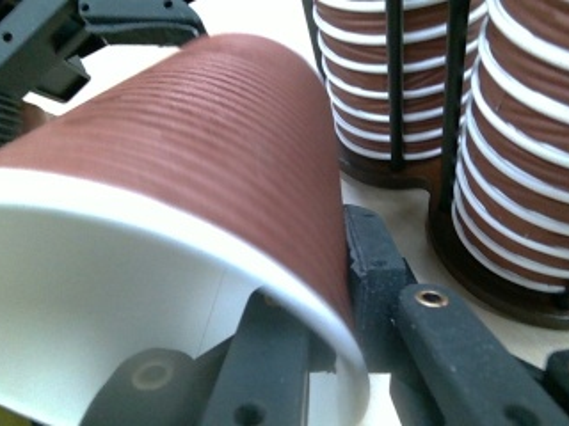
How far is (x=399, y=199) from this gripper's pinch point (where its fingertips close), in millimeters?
119

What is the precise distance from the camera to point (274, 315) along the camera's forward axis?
2.69 inches

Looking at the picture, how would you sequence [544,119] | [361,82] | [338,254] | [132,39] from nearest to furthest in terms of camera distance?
1. [338,254]
2. [544,119]
3. [132,39]
4. [361,82]

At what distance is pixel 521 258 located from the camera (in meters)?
0.148

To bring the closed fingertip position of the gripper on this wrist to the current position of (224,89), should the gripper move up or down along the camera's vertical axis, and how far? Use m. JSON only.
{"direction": "up", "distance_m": 0.036}

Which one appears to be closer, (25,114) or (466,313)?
(466,313)

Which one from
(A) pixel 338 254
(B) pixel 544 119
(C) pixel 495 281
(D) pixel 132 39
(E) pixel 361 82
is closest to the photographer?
(A) pixel 338 254

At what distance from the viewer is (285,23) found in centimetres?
36.7

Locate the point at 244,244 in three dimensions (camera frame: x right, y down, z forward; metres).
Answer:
(-0.006, 0.005, 0.060)

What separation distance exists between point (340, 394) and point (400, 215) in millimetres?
146

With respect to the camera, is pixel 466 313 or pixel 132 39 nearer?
pixel 466 313

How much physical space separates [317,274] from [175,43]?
4.57 inches

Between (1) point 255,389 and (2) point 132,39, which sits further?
(2) point 132,39

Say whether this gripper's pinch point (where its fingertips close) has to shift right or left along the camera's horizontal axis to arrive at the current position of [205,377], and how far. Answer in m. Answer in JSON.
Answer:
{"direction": "left", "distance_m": 0.026}

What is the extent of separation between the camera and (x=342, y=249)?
8.5 cm

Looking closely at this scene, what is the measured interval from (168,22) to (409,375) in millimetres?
130

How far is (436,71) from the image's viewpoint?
0.569 feet

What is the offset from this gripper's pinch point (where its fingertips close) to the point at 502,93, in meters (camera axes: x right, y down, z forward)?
(0.053, -0.045, 0.002)

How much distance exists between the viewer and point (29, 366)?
10.3 cm

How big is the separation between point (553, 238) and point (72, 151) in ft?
0.478

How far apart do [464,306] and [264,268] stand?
0.037 metres

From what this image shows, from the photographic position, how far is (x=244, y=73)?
0.098 m

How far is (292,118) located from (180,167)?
42 mm

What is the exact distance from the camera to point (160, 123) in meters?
0.070

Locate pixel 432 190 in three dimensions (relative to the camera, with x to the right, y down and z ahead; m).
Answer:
(0.080, -0.012, 0.206)

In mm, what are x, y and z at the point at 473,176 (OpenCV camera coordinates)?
(73, -14, 146)

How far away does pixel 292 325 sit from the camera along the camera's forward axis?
65 millimetres
